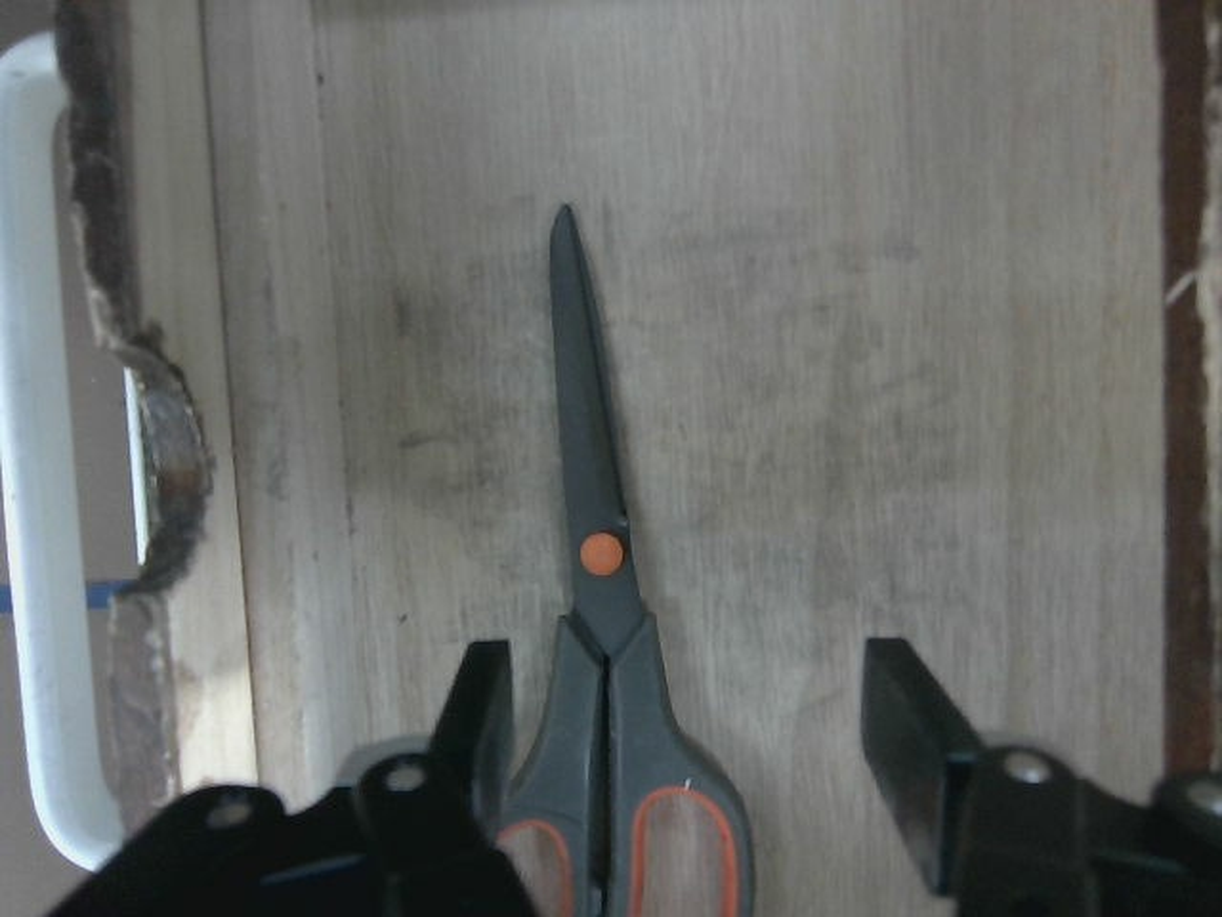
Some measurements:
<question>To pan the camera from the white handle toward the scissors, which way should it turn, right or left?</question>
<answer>Right.</answer>
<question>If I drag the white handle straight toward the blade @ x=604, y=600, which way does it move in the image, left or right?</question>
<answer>Right.</answer>
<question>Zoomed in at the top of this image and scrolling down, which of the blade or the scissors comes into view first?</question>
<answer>The blade.</answer>
